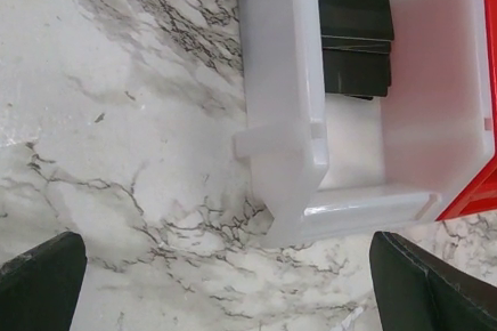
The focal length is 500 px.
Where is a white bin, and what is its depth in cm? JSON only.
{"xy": [364, 163], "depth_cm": 32.2}
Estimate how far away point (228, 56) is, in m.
0.28
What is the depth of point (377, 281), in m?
0.14
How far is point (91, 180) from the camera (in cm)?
24.7
